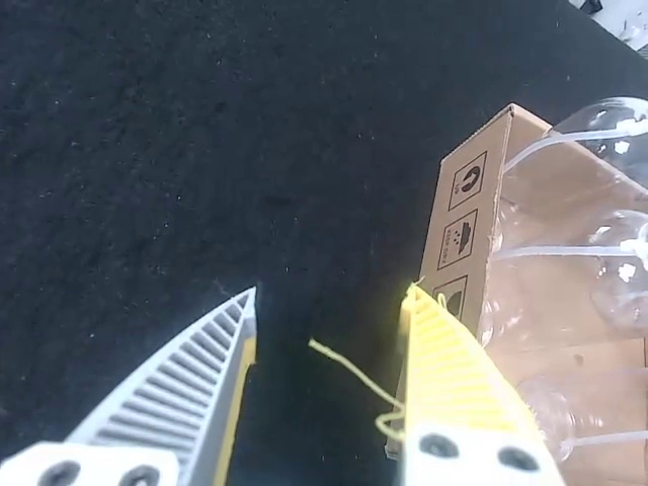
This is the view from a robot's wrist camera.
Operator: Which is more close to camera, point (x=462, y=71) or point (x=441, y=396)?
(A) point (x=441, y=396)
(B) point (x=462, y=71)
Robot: A
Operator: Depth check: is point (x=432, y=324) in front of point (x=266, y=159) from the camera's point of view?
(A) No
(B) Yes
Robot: B
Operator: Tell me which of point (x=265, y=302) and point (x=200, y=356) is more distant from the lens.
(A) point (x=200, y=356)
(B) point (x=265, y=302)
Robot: B
